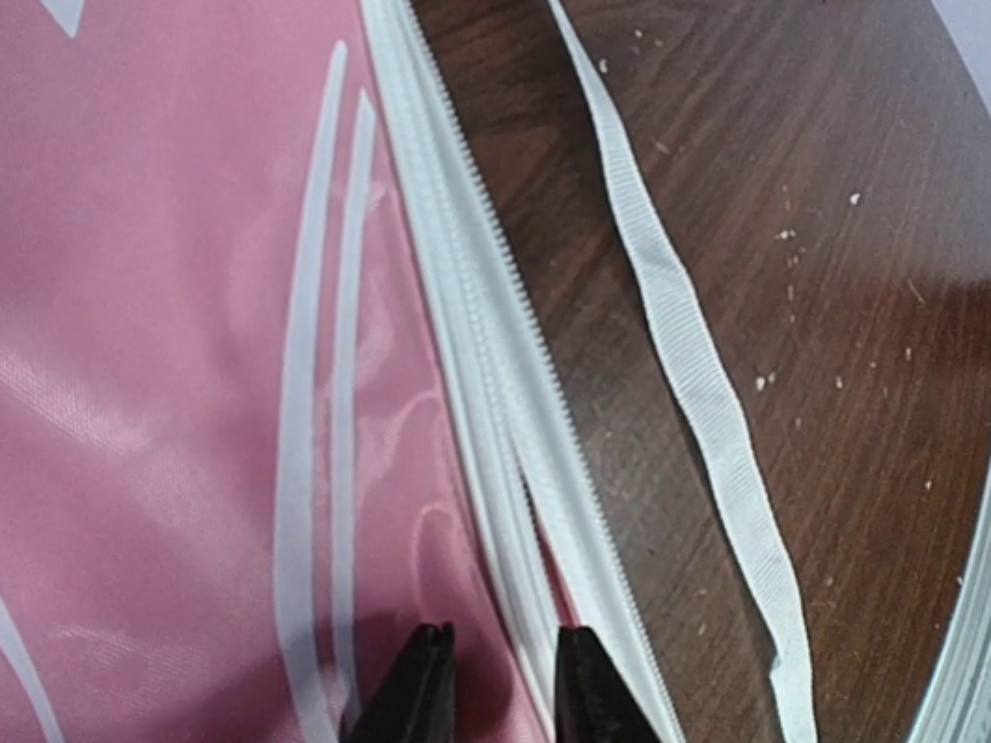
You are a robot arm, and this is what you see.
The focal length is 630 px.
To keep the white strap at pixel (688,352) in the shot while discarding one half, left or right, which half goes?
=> Left
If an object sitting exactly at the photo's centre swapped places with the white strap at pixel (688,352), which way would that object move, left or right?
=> Right
